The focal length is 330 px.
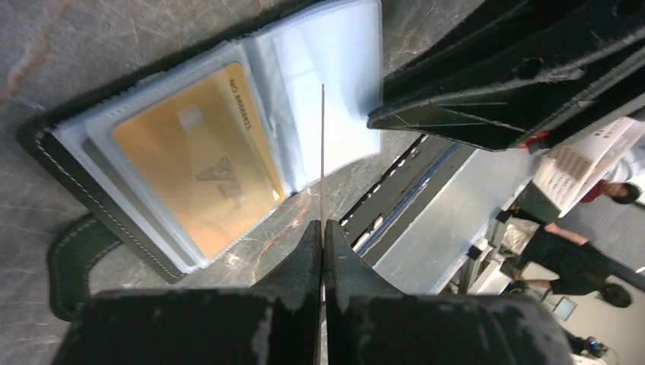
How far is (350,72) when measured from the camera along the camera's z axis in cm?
16.3

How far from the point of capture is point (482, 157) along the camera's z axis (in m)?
0.446

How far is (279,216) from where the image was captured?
8.41 inches

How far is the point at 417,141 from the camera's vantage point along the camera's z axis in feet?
0.980

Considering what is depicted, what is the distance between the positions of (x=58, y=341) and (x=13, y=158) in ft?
0.310

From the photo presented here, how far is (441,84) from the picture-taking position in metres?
0.154

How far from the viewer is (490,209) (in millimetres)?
675

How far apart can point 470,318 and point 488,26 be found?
0.495 feet

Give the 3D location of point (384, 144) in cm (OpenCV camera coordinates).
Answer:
(4.4, -3.1, 25.7)

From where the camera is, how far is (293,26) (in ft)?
0.449

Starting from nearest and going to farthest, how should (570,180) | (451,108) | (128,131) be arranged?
(128,131) → (451,108) → (570,180)

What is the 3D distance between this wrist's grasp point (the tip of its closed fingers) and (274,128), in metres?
0.055

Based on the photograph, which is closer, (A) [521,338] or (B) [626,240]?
(A) [521,338]

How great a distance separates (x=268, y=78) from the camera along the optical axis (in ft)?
0.484

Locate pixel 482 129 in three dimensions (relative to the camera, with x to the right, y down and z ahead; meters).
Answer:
(0.087, -0.030, 0.184)

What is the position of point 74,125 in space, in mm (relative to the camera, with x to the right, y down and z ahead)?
(-85, -19, 110)

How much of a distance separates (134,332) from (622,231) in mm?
4711

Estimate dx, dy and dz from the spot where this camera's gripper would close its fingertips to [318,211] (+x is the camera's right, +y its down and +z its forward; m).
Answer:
(-0.005, 0.001, 0.092)

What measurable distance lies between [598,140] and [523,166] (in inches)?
5.16

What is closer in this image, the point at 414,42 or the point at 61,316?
the point at 61,316

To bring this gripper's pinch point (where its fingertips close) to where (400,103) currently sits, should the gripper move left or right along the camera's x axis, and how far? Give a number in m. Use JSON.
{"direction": "right", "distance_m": 0.039}

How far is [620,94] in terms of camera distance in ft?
0.455

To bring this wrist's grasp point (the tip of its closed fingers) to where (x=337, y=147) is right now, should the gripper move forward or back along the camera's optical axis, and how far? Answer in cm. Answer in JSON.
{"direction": "forward", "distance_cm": 4.5}

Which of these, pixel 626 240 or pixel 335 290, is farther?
pixel 626 240

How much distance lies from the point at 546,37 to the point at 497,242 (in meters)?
0.799

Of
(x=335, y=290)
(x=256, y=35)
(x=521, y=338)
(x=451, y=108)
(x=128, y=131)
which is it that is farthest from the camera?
(x=451, y=108)

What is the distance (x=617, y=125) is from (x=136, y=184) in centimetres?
78.4
